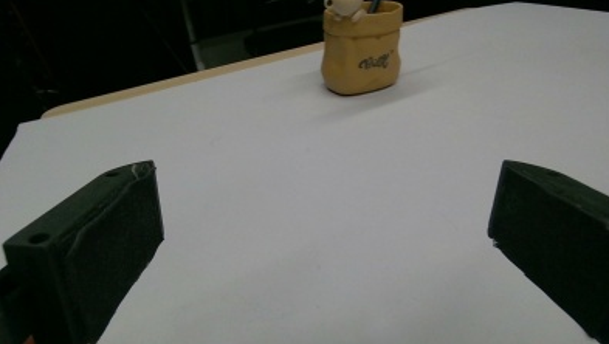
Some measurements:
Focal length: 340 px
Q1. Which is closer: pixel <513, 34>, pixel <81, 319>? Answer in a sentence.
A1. Pixel <81, 319> is in front.

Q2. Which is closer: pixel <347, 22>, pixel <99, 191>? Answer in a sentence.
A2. Pixel <99, 191> is in front.

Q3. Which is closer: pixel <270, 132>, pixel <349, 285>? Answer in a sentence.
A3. Pixel <349, 285> is in front.

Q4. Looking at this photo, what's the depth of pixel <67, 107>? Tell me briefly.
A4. Close to 450 millimeters.

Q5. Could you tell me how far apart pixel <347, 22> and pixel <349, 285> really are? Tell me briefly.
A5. ~242 millimeters

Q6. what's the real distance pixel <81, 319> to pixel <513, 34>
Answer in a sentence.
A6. I get 570 millimeters.

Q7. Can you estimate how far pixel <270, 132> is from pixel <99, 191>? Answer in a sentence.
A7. That's roughly 236 millimeters.

